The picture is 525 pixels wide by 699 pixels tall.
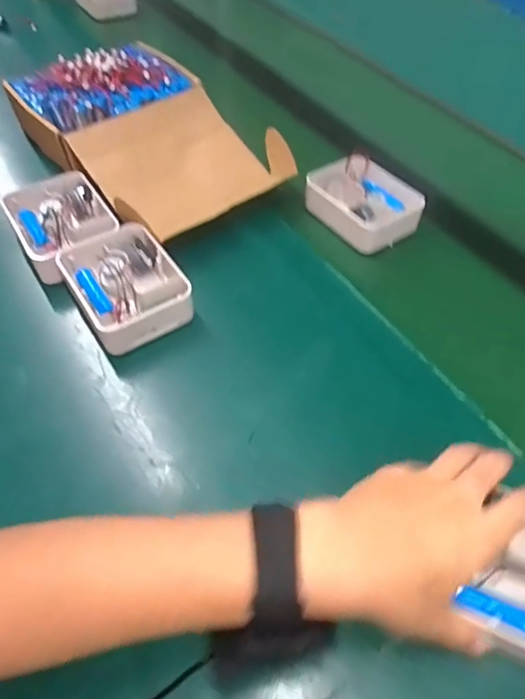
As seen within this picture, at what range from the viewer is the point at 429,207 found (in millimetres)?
610

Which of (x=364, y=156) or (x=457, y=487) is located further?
(x=364, y=156)

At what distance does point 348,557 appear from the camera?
10.47 inches

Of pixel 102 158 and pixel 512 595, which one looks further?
pixel 102 158

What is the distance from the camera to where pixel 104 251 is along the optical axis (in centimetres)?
52.1

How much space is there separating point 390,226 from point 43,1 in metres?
0.936

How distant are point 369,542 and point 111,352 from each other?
31.1cm

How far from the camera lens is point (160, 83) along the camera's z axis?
655mm

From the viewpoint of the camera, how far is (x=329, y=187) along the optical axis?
2.012 ft

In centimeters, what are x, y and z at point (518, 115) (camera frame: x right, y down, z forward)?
(54.8, -50.0, 104.4)

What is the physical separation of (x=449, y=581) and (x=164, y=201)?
0.498 meters

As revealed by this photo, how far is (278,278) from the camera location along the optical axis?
1.794 ft

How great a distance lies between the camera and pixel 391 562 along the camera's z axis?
0.882ft

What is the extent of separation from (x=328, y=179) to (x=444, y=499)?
440 mm

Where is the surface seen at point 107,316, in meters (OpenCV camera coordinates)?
(-0.150, -0.032, 0.486)

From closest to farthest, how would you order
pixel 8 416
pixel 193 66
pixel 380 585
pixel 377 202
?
1. pixel 380 585
2. pixel 8 416
3. pixel 377 202
4. pixel 193 66

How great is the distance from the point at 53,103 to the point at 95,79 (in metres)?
0.063

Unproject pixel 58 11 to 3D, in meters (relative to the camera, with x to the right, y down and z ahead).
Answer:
(-0.433, -0.717, 1.040)

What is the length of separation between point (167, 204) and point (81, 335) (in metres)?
0.200

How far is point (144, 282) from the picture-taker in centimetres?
54.8

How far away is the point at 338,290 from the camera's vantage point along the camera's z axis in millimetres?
534

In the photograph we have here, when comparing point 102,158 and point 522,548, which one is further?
point 102,158

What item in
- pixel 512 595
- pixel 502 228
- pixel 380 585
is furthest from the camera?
pixel 502 228
